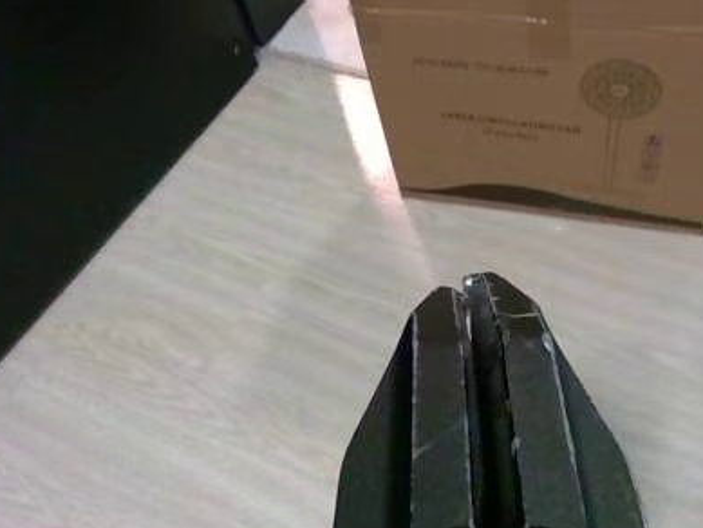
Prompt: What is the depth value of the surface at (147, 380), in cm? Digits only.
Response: 95.8

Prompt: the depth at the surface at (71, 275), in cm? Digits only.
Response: 106.6

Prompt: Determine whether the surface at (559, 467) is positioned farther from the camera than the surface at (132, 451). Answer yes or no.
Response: No

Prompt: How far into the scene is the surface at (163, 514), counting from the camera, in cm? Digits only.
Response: 86.1

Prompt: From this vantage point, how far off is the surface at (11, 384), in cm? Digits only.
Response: 99.6

